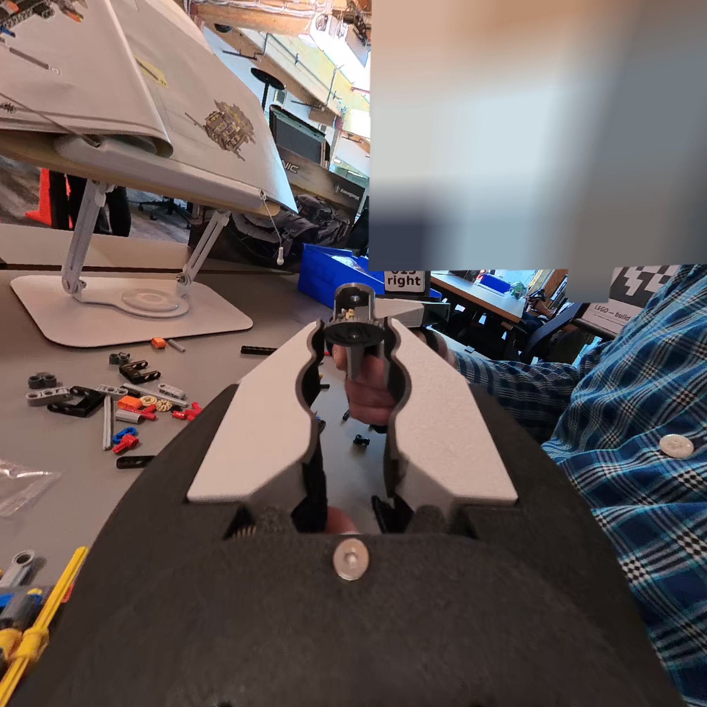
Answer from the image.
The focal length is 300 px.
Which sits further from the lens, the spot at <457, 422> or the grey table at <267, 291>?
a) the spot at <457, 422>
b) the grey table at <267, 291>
b
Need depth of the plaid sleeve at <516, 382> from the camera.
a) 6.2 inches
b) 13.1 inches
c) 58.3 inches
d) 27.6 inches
b
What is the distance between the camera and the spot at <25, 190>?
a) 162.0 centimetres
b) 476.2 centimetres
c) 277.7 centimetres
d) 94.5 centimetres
c
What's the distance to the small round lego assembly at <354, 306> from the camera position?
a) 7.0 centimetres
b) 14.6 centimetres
b
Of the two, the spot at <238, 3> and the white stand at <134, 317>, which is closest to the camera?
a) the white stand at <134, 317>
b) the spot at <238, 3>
a
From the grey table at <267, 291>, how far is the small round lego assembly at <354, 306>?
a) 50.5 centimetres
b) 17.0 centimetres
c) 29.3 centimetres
a
